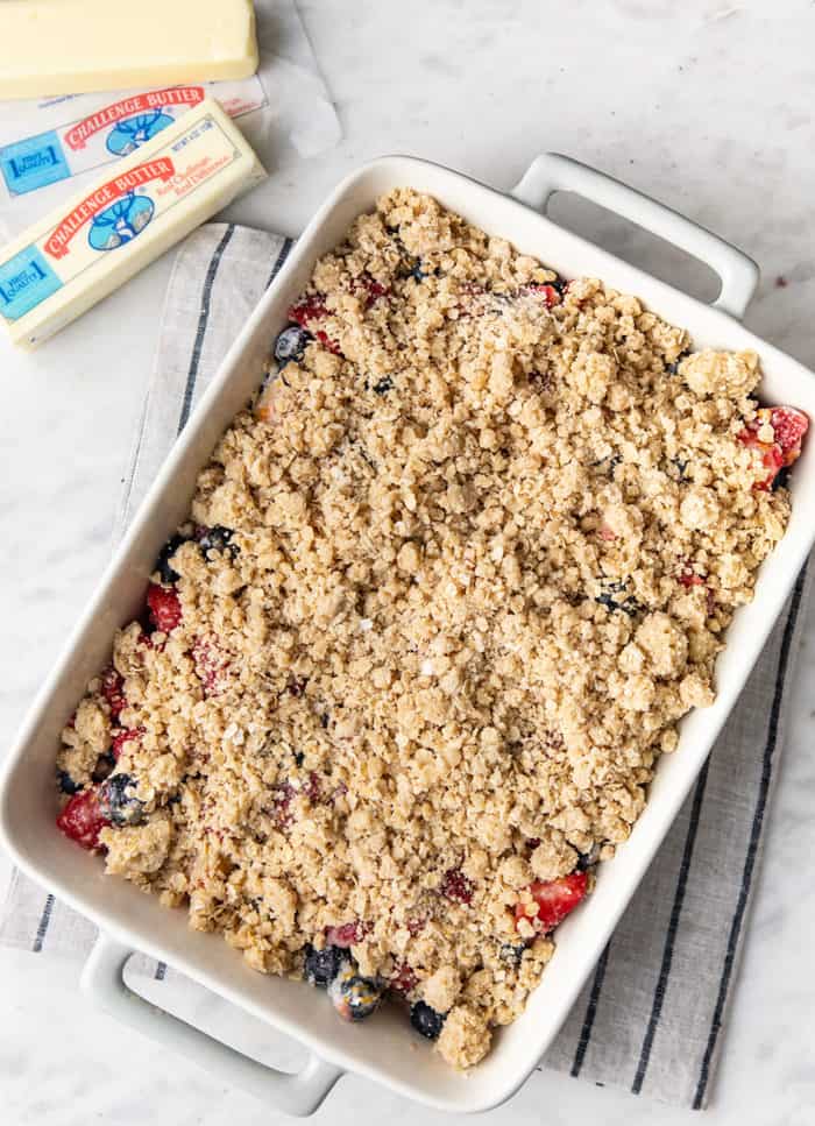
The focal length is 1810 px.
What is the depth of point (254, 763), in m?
0.756
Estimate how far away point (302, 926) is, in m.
0.764
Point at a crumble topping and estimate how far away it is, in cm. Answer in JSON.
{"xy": [427, 622], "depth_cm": 75.5}
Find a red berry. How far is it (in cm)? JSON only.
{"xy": [782, 443], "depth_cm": 77.3}
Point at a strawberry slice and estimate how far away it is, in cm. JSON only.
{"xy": [553, 900], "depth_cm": 76.4}
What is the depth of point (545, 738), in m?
0.759
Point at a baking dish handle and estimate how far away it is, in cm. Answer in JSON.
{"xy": [198, 1041], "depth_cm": 77.9}
